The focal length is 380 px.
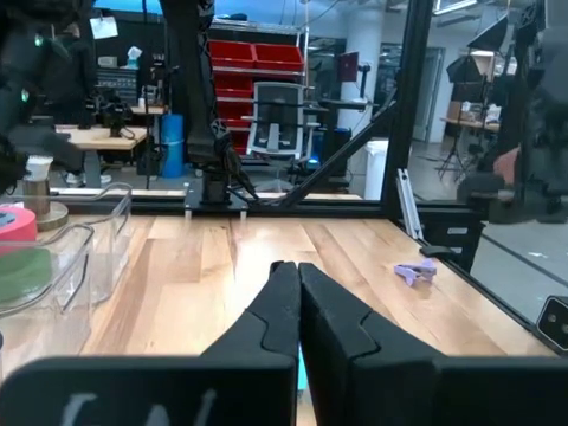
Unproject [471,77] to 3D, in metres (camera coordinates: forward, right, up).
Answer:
(4.540, 2.170, 1.573)

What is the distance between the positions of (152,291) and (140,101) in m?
3.46

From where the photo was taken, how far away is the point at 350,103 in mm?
3473

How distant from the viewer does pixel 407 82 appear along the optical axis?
2.430ft

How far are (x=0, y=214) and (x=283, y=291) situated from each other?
51.6 cm

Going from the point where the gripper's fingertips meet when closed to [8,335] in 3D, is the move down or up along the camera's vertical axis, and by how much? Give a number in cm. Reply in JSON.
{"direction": "down", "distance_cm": 10.1}

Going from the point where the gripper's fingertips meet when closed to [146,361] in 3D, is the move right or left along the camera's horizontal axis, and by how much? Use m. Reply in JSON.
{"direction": "left", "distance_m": 0.017}

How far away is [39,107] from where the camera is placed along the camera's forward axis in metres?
0.40

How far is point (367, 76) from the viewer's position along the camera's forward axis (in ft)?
11.87

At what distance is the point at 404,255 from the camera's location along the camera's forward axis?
0.64 metres

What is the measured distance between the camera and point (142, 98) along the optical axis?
3479 millimetres

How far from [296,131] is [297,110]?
0.19 m

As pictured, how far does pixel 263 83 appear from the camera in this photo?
342.4 centimetres

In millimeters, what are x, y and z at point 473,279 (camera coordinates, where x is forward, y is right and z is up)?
(571, 277, -98)

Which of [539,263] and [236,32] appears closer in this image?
[539,263]

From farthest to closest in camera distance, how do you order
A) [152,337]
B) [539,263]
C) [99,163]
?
[539,263], [99,163], [152,337]

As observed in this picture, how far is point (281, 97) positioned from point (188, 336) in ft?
10.86

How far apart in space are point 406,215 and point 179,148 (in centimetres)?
300.6

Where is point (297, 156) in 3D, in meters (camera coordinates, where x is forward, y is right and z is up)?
(3.506, 0.118, 0.512)

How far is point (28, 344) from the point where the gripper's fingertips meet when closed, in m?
0.36

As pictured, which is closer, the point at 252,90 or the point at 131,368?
the point at 131,368

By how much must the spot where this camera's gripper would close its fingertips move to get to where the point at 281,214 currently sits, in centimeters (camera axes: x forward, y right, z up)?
(67.1, -1.2, 1.7)

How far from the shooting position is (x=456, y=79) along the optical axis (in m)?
4.56

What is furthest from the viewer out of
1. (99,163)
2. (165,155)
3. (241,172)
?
(165,155)

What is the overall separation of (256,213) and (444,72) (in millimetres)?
4622

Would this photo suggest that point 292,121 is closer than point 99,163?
No

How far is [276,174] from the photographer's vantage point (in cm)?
352.9
